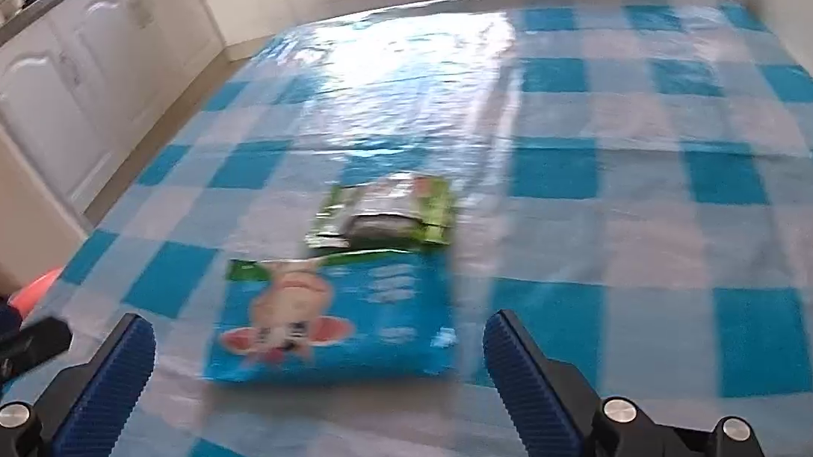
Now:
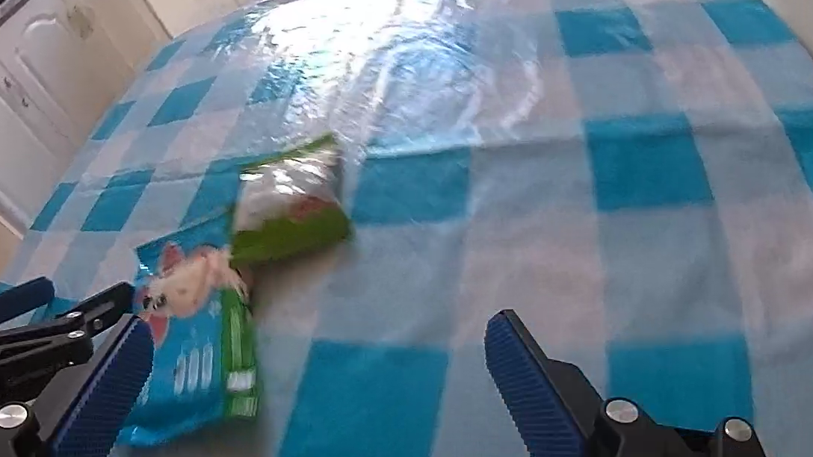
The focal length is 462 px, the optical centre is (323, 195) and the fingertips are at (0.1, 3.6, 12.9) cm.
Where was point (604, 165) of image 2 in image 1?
[694, 172]
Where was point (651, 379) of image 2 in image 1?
[741, 309]
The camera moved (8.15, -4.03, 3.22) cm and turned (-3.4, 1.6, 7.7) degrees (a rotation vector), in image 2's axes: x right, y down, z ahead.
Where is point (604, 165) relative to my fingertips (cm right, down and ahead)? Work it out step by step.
In image 1: (694, 172)
Lens distortion: too large to triangulate
Depth by eye ≈ 17.4 cm
Right of the camera ≈ 12.2 cm
Down from the camera ≈ -1.3 cm
From the fingertips = (right, down, depth) - fingertips = (12.2, -1.3, 17.4) - (0.1, 3.6, 12.9) = (12.1, -4.9, 4.5) cm
Between the fingers? no
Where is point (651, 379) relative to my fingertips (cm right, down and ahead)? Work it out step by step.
In image 1: (741, 309)
Lens distortion: too large to triangulate
Depth by eye ≈ 11.3 cm
Right of the camera ≈ 10.7 cm
Down from the camera ≈ 6.0 cm
From the fingertips = (right, down, depth) - fingertips = (10.7, 6.0, 11.3) - (0.1, 3.6, 12.9) = (10.6, 2.4, -1.6) cm
Between the fingers? no
